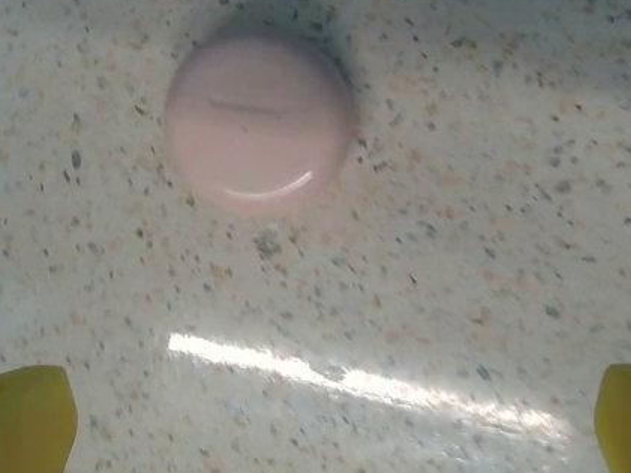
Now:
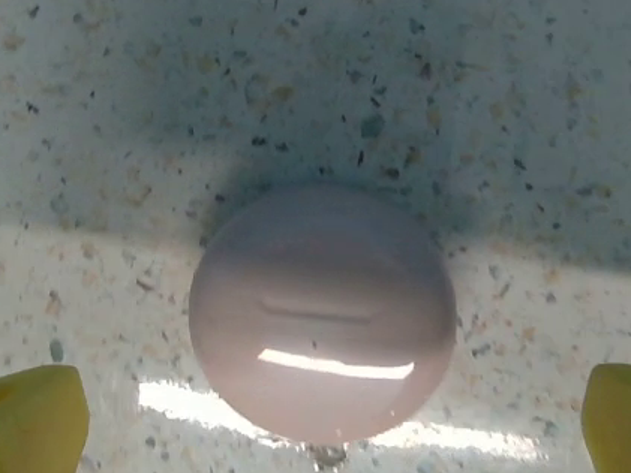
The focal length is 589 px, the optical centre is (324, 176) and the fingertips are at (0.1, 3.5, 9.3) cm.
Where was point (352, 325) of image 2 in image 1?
[271, 116]
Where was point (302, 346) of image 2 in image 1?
[235, 129]
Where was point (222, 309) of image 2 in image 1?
[184, 104]
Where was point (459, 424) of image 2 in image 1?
[363, 225]
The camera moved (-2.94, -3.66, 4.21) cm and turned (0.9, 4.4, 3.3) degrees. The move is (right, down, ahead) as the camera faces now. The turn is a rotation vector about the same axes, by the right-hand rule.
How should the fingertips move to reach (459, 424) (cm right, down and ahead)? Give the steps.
Match in image 1: (363, 225)
Lens distortion: small
Without the rotation = (363, 225) rotated by (-0.9, -4.4, -3.3) degrees = (321, 233)
Parallax in y = 233 − 424 = -191 px
Pixels from centre = 233 − 176 = 57 px
Depth = (focal length × move down − pixels from centre × move ahead) / parallax = (589 × (-3.66) − 57 × 4.21) / (-191) = (-2155.74 − 239.97) / (-191) = -2395.71 / (-191) = 12.5 cm
Right of the camera = (x − centre x) × depth / focal length = (459 − 324) × 12.5 / 589 = 2.9 cm
Down from the camera = (y − centre y) × depth / focal length = (424 − 176) × 12.5 / 589 = 5.3 cm
Offset = (right, down, depth) − fingertips = (2.9, 5.3, 12.5) − (0.1, 3.5, 9.3) = (2.8, 1.8, 3.2) cm
Is that point where the fingertips would close? no
